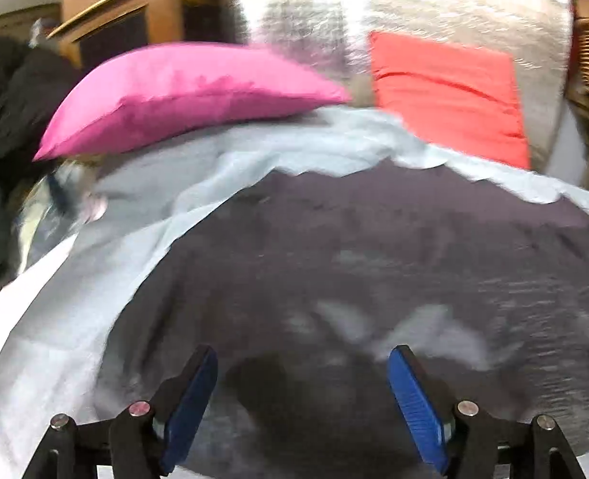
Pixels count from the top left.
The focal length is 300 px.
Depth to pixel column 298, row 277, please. Depth: 168 mm.
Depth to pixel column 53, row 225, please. Depth: 328 mm.
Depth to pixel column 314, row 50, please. Depth: 672 mm.
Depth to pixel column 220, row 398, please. Depth: 115 mm.
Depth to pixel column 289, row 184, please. Depth: 311 mm.
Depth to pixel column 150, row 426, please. Depth: 59 mm.
